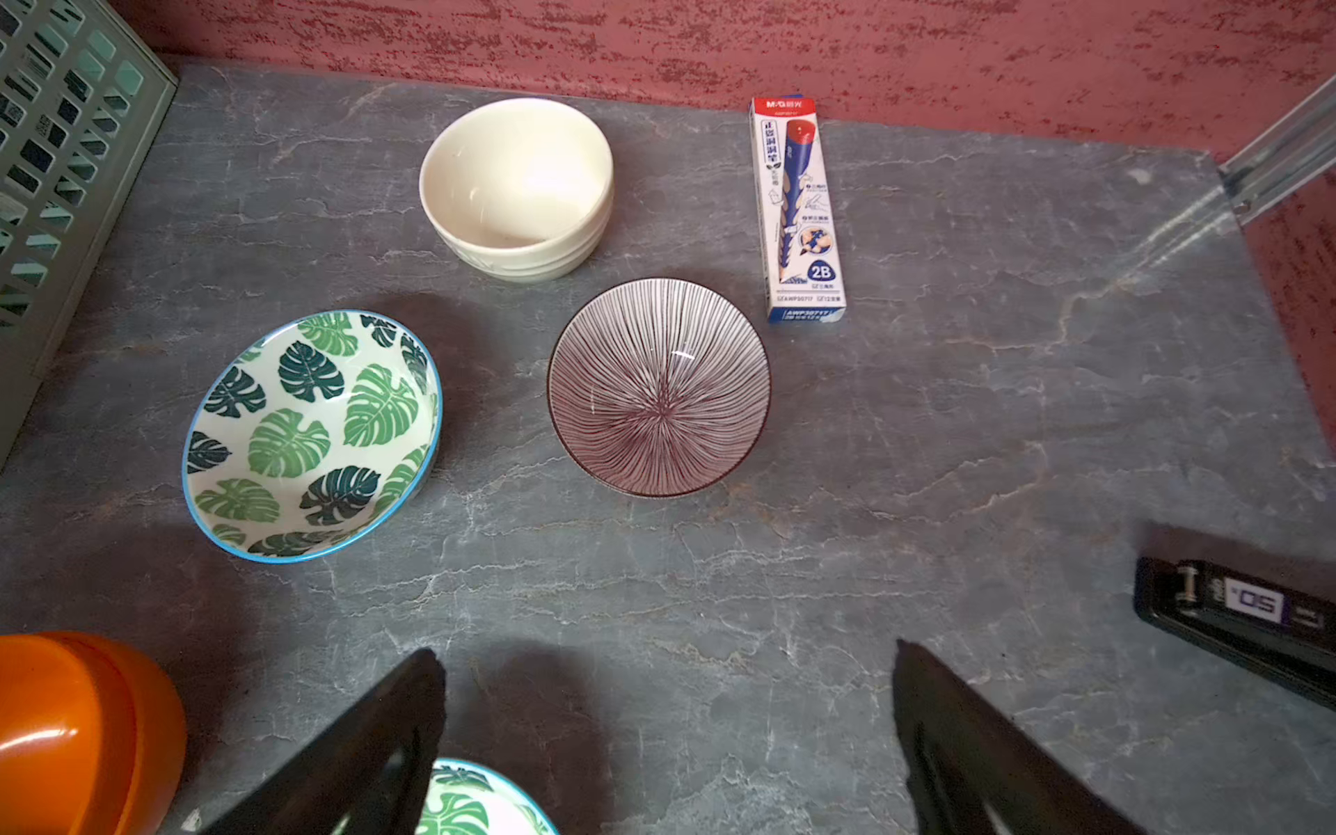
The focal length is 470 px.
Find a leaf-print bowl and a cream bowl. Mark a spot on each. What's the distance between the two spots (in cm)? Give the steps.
Leaf-print bowl: at (313, 436), depth ≈ 27.2 cm
Cream bowl: at (517, 166), depth ≈ 31.9 cm
Gap across the image ≈ 19.9 cm
Depth gap = 31.9 - 27.2 = 4.7 cm
Distance = sqrt(gap across the image^2 + depth gap^2) = sqrt(19.9^2 + 4.7^2) = 20.4 cm
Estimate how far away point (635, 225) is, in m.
0.345
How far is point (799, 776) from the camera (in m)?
0.224
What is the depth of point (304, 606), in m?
0.252
